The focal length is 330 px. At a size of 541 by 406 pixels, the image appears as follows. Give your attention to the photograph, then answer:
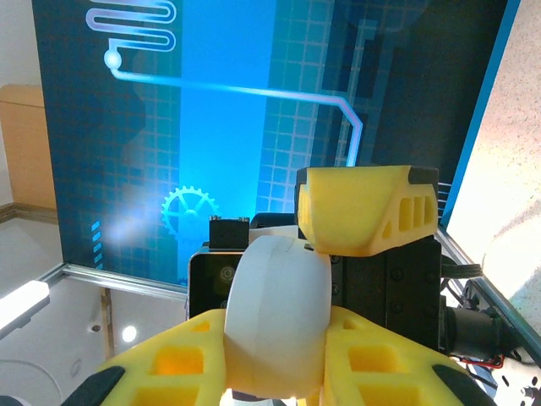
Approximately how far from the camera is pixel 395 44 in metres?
0.631

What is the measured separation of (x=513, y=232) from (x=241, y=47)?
1.888 feet

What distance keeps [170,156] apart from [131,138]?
10.0cm

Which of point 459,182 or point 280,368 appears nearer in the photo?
point 280,368

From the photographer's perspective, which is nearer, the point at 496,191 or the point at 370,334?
the point at 370,334

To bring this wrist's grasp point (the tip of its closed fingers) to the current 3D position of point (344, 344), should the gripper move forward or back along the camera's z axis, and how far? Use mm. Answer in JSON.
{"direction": "back", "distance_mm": 23}

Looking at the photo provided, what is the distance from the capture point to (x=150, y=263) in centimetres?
88.2

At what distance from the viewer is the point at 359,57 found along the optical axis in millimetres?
647

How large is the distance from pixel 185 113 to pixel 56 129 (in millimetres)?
331

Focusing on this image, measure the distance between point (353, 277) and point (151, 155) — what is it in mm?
706

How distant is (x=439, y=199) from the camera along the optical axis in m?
0.713

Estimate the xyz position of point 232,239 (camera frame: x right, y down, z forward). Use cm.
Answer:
(-2.2, 1.9, 18.6)

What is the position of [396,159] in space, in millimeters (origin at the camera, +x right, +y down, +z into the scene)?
(263, -100, 700)

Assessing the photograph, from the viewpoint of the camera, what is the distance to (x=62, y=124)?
2.548ft

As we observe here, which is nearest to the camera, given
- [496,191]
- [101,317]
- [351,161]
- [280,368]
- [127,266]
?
[280,368]

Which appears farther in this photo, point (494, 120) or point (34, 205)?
point (34, 205)

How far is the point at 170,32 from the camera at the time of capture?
676 millimetres

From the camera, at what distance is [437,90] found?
0.647 m

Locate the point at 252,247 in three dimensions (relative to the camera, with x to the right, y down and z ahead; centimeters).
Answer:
(-0.5, 1.1, 9.0)

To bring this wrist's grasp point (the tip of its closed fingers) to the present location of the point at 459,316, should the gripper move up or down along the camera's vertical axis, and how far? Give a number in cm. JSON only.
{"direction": "down", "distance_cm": 11.1}

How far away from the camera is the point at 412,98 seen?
0.658 meters

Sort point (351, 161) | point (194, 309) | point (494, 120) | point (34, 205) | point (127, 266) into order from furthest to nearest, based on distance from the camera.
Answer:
point (34, 205) > point (127, 266) > point (351, 161) > point (494, 120) > point (194, 309)

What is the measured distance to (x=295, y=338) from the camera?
0.239ft

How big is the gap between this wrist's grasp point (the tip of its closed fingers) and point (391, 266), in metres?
0.083

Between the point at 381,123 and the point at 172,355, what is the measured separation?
692mm

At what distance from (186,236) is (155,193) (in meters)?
0.130

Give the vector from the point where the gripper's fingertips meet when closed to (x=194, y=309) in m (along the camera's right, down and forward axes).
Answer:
(-0.042, 0.020, 0.080)
